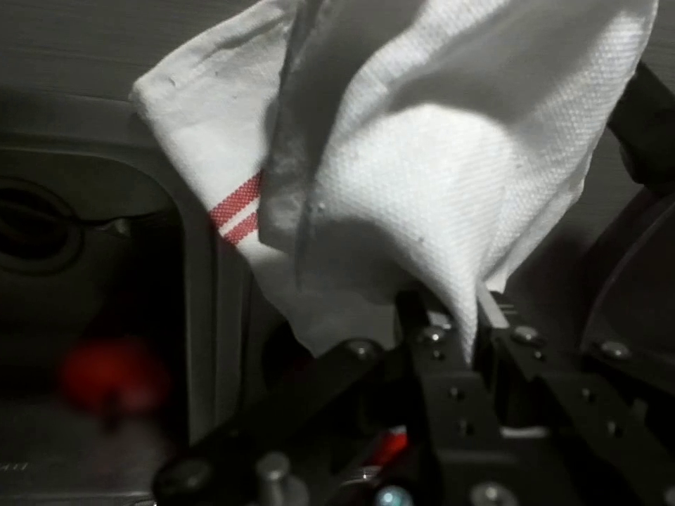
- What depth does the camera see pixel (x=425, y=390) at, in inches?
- 3.9 in
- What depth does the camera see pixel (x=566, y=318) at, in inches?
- 15.6 in
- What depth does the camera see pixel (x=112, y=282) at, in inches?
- 21.9 in
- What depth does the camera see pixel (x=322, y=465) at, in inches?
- 4.1 in
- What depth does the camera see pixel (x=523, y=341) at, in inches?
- 5.0 in
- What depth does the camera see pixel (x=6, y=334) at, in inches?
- 22.5 in
